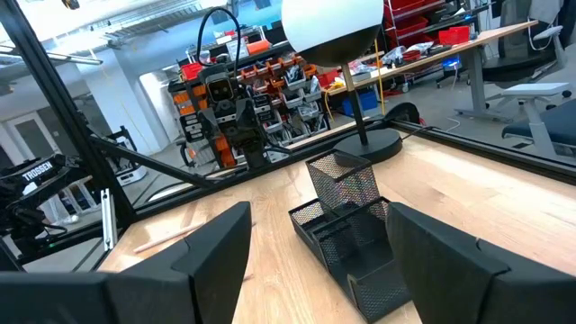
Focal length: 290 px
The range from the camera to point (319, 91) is 225 cm.
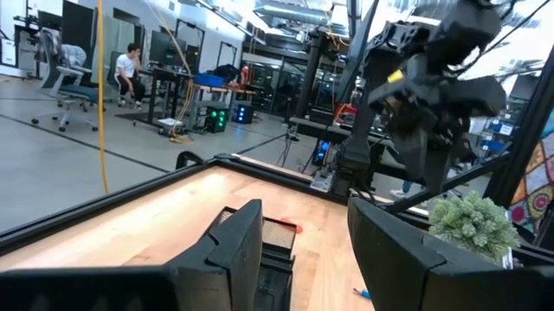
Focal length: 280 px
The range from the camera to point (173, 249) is 40 cm.
